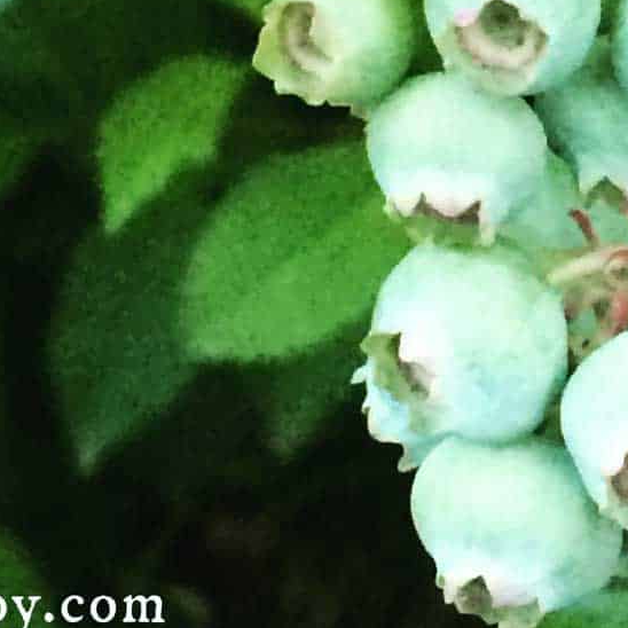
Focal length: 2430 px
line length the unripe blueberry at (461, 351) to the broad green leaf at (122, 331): 3.6 in.
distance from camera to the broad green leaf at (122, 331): 8.9 in.
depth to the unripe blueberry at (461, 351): 5.4 in.
